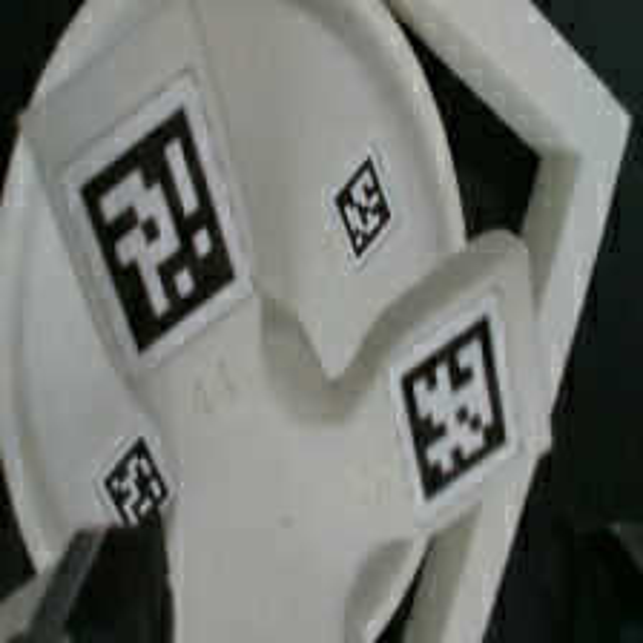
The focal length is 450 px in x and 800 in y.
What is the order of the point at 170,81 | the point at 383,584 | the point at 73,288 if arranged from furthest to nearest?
1. the point at 383,584
2. the point at 73,288
3. the point at 170,81

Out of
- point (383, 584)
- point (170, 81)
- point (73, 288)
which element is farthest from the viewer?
point (383, 584)

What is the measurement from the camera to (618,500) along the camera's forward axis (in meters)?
0.27

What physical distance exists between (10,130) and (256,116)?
0.326ft

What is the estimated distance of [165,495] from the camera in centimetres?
21.0

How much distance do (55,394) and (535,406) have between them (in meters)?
0.19

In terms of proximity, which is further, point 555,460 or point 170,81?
point 555,460

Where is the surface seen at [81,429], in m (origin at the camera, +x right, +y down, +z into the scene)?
(-0.106, 0.028, 0.198)

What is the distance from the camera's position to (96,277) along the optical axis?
0.09 m

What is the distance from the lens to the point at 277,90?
0.20 meters

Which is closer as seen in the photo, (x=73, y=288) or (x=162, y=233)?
(x=162, y=233)

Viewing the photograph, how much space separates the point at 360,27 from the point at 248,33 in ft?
0.16

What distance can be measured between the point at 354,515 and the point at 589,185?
0.17 metres

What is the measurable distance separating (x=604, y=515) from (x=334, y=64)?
0.21 meters

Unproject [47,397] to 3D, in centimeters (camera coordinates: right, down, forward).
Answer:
(-11.9, 1.9, 19.4)

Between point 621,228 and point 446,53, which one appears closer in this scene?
point 446,53

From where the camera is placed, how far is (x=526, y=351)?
0.10 meters

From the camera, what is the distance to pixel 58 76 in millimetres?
177

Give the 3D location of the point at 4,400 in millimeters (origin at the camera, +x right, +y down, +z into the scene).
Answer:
(-131, 19, 185)

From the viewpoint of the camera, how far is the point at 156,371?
9.3cm

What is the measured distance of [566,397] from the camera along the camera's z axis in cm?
25.2

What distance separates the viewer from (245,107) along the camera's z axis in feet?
0.65
